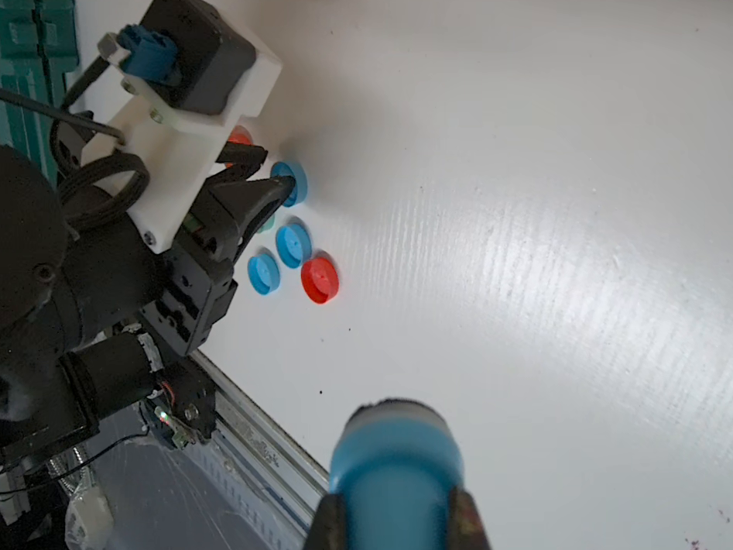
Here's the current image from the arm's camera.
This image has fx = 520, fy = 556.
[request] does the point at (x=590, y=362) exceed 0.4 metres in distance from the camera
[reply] No.
